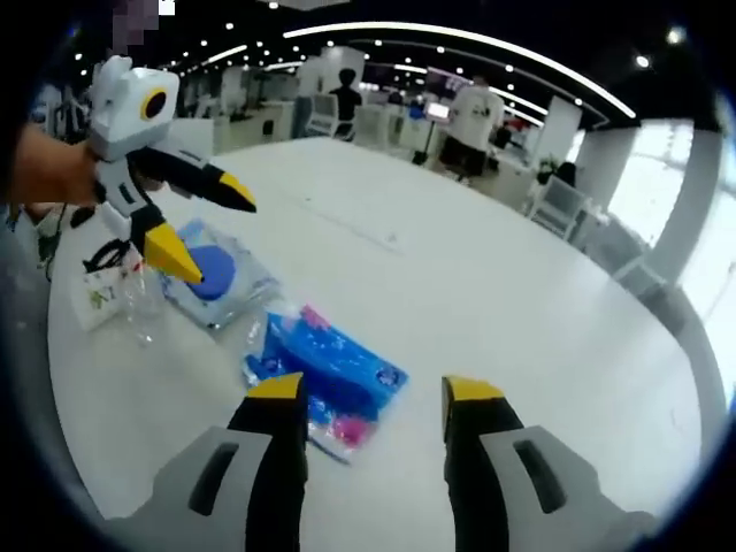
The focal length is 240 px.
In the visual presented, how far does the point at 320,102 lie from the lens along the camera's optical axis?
246.1 cm

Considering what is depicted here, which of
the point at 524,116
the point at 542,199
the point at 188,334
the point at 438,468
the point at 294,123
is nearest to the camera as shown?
the point at 438,468

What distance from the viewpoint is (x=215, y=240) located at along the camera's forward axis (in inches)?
12.26

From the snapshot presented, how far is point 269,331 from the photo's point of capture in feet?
0.661

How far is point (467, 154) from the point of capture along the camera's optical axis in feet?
7.410

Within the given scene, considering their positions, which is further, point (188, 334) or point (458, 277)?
point (458, 277)

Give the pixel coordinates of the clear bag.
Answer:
(213, 283)

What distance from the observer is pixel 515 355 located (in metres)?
0.269

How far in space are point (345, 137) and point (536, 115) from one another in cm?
449.9

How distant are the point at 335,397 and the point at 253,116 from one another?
234.42 inches

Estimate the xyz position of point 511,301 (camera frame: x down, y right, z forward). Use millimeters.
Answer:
(50, 229, 356)

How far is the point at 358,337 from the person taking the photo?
0.255 m

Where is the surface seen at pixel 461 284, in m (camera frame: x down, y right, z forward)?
(0.020, 0.138, 0.362)

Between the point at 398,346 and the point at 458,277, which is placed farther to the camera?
the point at 458,277

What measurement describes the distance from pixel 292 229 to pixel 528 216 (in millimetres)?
2430

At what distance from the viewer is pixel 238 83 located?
11.317 feet

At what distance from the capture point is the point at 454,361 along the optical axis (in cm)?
25.2

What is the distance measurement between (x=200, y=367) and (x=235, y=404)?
2.12 inches
